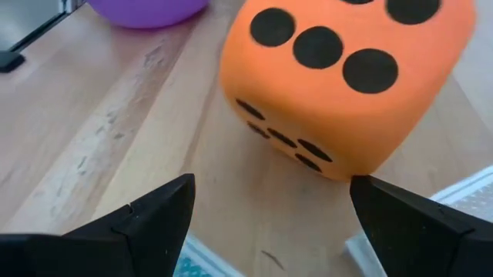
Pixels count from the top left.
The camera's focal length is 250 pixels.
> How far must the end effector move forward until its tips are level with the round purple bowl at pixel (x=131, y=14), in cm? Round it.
About 19 cm.
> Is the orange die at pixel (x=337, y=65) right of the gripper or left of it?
Right.
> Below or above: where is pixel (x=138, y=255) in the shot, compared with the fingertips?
Below.
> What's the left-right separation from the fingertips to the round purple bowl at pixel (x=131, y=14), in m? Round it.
Left by 0.13 m.
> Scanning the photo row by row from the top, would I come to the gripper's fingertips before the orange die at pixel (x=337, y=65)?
No.
